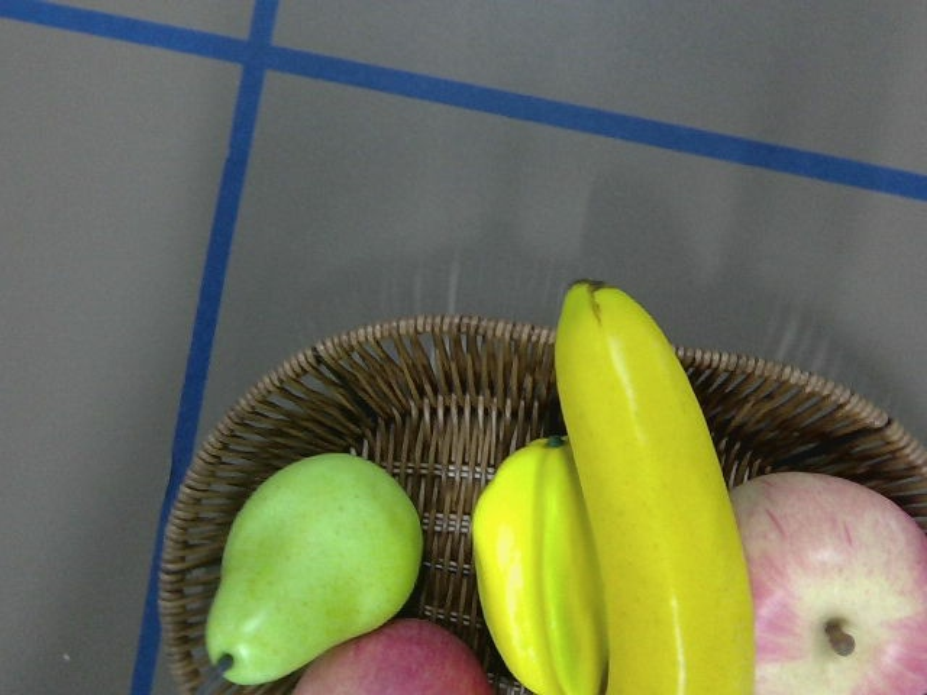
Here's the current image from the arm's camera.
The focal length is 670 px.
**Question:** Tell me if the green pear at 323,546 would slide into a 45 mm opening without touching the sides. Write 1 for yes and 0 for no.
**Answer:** 0

